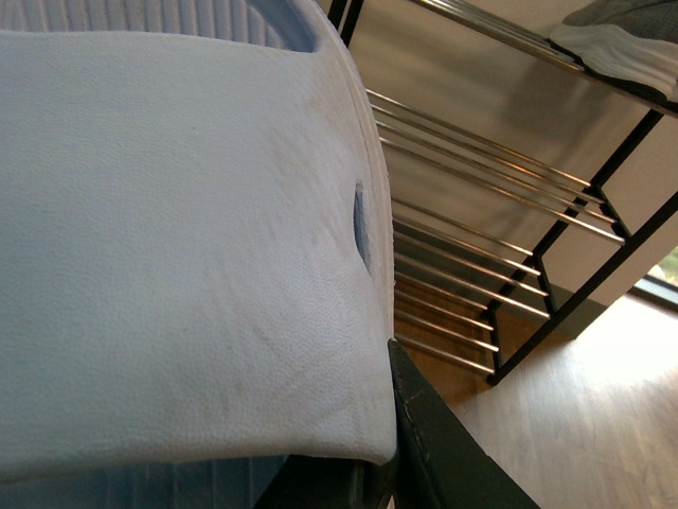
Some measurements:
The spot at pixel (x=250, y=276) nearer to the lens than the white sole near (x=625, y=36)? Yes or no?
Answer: yes
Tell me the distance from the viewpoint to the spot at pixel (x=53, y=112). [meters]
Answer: approximately 0.066 meters
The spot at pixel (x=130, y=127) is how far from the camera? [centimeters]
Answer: approximately 6.8 centimeters
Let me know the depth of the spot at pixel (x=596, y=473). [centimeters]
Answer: approximately 71.2 centimeters
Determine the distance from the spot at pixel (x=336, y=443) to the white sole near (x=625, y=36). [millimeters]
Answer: approximately 521 millimeters
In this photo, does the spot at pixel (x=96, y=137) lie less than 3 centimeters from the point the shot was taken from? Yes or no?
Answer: no
